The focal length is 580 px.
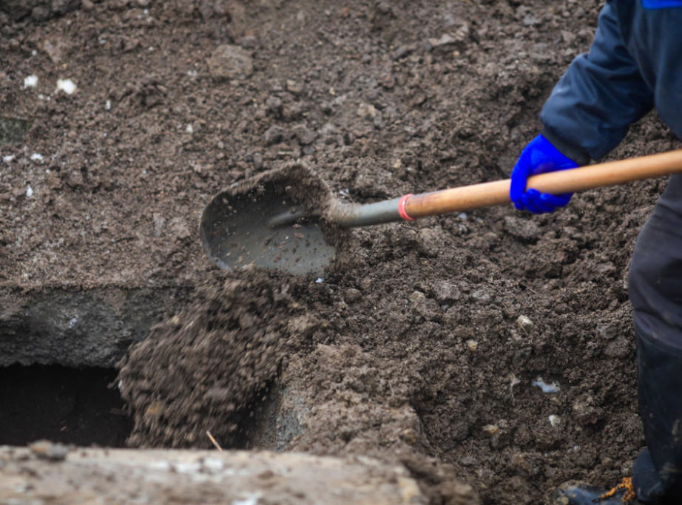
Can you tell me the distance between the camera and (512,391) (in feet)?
7.88

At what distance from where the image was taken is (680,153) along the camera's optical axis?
1.76 metres

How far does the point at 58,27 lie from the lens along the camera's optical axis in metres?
3.51

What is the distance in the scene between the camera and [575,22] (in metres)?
3.57

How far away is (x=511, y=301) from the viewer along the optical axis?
8.48 feet

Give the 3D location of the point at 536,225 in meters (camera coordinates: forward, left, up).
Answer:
(3.05, -1.04, 0.14)

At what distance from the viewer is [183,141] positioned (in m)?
3.27

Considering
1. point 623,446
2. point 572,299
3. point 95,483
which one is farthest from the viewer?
point 572,299

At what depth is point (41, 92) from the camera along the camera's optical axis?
11.1 feet

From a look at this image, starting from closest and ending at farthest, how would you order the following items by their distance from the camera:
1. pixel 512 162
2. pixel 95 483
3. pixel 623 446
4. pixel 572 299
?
pixel 95 483, pixel 623 446, pixel 572 299, pixel 512 162

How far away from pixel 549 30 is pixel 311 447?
116 inches

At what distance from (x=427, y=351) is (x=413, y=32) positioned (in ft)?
7.22

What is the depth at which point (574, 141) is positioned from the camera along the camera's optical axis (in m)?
2.12

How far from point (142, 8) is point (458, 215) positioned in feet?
7.74

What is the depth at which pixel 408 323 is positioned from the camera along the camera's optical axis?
2523 millimetres

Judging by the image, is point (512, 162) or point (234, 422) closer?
point (234, 422)

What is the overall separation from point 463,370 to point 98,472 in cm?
146

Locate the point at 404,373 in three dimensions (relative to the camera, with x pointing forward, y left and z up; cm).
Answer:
(233, -26, -49)

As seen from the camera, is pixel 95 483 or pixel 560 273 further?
pixel 560 273

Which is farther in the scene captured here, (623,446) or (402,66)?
(402,66)

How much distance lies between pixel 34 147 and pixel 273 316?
180cm

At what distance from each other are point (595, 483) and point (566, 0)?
2.90 meters

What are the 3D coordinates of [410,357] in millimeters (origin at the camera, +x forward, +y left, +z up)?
(2414, -289, -440)
